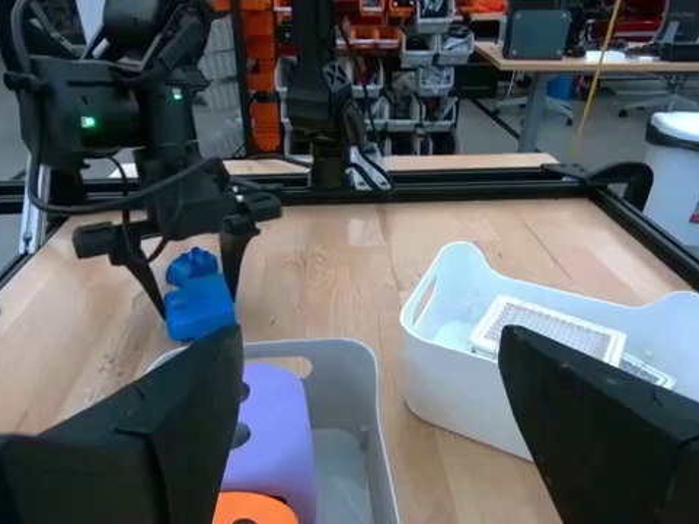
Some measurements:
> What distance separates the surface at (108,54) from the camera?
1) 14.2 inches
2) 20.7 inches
1)
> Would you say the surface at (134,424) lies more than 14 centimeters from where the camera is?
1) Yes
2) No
2)
